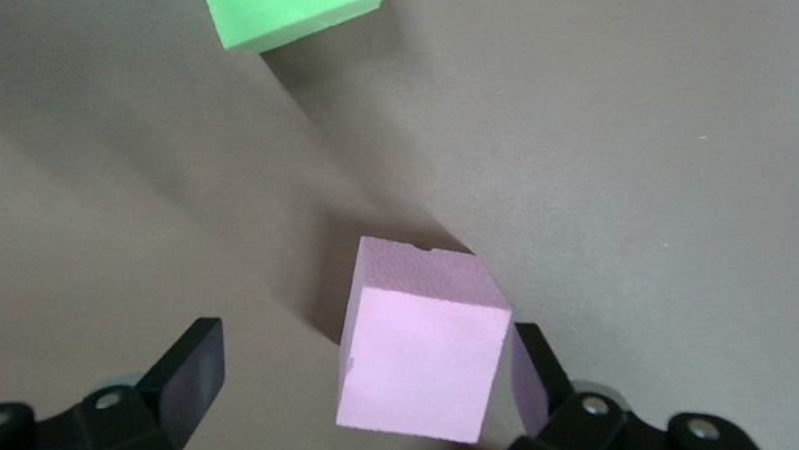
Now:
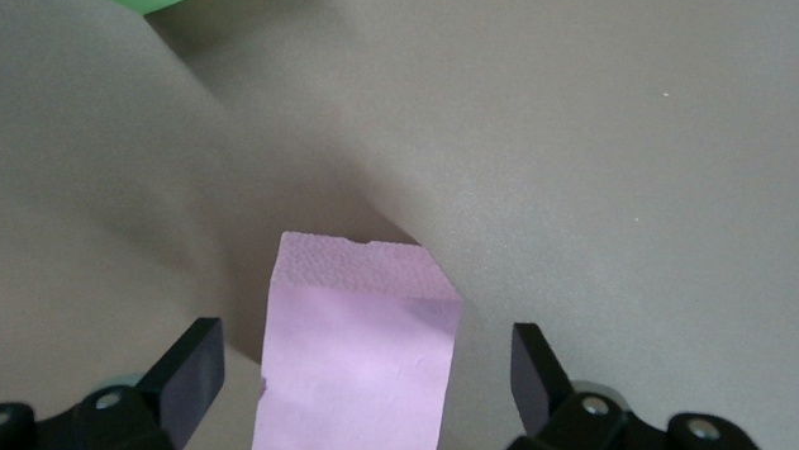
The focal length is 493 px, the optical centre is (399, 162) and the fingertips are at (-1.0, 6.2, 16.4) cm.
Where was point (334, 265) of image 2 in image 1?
[408, 272]
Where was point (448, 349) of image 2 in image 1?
[497, 347]
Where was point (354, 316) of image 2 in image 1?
[422, 315]
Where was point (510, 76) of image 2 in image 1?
[564, 116]
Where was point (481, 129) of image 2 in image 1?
[534, 160]
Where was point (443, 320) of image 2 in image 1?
[494, 322]
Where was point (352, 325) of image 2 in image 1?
[420, 321]
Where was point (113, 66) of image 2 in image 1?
[233, 93]
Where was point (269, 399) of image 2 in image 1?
[354, 375]
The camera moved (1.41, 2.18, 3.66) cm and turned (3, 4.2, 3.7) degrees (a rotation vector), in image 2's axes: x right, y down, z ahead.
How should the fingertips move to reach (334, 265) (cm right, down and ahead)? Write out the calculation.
Match in image 1: (408, 272)
Lens distortion: small
With the camera's turn undone = (408, 272) rotated by (-3, -4.2, -3.7) degrees = (380, 300)
Disparity in x = 380 - 334 = 46 px
Pixels from centre = 380 - 399 = -19 px
Depth = (focal length × move right - pixels from centre × move ahead) / disparity = (493 × 1.41 - (-19) × 3.66) / 46 = (695.13 - (-69.54)) / 46 = 764.67 / 46 = 16.6 cm
Right of the camera = (x - centre x) × depth / focal length = (334 - 399) × 16.6 / 493 = -2.2 cm
Down from the camera = (y - centre y) × depth / focal length = (265 - 162) × 16.6 / 493 = 3.5 cm
From the fingertips = (right, down, depth) - fingertips = (-2.2, 3.5, 16.6) - (-1.0, 6.2, 16.4) = (-1.2, -2.7, 0.2) cm
Between the fingers? no
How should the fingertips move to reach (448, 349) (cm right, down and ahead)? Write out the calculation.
Match in image 1: (497, 347)
Lens distortion: small
With the camera's turn undone = (497, 347) rotated by (-3, -4.2, -3.7) degrees = (474, 369)
Disparity in x = 474 - 448 = 26 px
Pixels from centre = 474 - 399 = 75 px
Depth = (focal length × move right - pixels from centre × move ahead) / disparity = (493 × 1.41 - 75 × 3.66) / 26 = (695.13 - 274.5) / 26 = 420.63 / 26 = 16.2 cm
Right of the camera = (x - centre x) × depth / focal length = (448 - 399) × 16.2 / 493 = 1.6 cm
Down from the camera = (y - centre y) × depth / focal length = (349 - 162) × 16.2 / 493 = 6.1 cm
From the fingertips = (right, down, depth) - fingertips = (1.6, 6.1, 16.2) - (-1.0, 6.2, 16.4) = (2.6, -0.1, -0.2) cm
Between the fingers? maybe
